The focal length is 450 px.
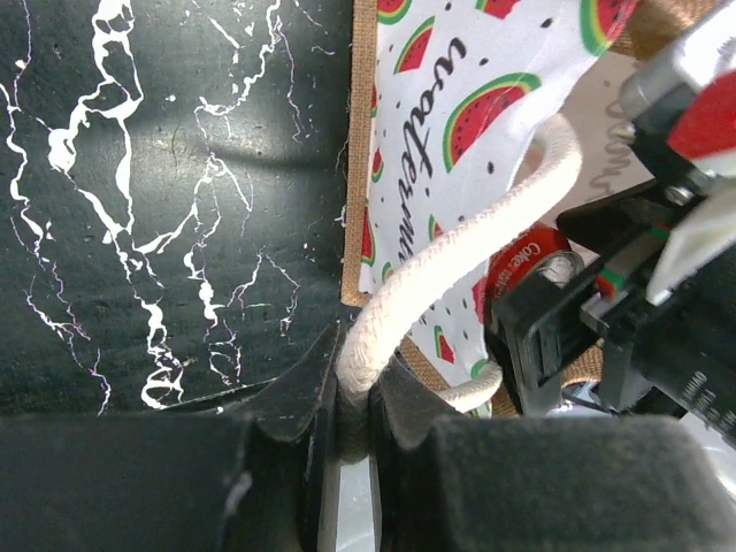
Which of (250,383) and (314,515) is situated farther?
(250,383)

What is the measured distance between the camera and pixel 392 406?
8.2cm

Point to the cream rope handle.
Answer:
(460, 265)

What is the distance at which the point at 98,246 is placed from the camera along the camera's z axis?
24.3cm

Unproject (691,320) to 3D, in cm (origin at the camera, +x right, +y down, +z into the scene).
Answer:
(11.2, 1.4, 15.0)

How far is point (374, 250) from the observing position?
0.913 feet

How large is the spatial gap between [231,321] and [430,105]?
0.642 ft

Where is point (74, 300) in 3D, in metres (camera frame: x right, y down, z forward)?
(-0.161, 0.012, 0.252)

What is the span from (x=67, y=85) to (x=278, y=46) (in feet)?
0.333

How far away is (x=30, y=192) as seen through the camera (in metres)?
0.217

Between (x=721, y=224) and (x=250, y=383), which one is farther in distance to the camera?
(x=250, y=383)

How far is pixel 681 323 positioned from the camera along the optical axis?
15.3 centimetres

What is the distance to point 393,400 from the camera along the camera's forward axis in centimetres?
8.5

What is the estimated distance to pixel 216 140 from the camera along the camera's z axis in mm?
243

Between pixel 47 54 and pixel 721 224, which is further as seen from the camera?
pixel 47 54

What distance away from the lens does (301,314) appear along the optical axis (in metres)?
0.330

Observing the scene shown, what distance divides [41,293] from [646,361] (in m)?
0.290

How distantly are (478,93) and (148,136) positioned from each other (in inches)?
6.49
